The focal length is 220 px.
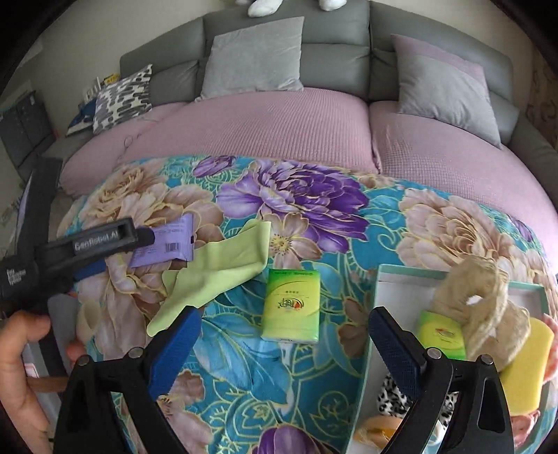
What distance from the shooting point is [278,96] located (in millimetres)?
531

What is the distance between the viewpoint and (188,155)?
38.6cm

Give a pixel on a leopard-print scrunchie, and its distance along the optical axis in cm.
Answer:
(391, 398), 11.5 cm

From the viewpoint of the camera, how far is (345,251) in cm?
22.2

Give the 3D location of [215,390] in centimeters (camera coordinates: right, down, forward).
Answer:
(-6.0, 12.7, 15.2)

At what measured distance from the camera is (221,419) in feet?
0.445

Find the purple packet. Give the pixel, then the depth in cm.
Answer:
(167,246), 22.0 cm

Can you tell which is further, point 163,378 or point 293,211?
point 293,211

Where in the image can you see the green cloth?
[216,272]

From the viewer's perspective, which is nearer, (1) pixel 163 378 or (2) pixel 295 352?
(1) pixel 163 378

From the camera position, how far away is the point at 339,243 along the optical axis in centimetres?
22.8

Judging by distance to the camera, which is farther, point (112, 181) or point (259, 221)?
point (112, 181)

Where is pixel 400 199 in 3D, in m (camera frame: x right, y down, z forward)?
(0.162, -0.064, 0.259)

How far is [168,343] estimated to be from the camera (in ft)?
0.252

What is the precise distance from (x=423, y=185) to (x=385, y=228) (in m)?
0.138

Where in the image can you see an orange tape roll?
[375, 430]

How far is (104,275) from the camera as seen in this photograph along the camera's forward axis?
22.5 cm

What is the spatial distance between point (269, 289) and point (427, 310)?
0.153 m

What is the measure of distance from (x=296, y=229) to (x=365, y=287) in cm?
10.0

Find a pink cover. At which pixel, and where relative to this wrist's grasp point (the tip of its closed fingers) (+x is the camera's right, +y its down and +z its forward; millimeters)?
(279, 129), offset (-8, -280, 272)

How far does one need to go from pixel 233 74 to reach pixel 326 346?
2.686ft

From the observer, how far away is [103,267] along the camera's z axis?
20.2cm

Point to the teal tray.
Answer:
(380, 279)
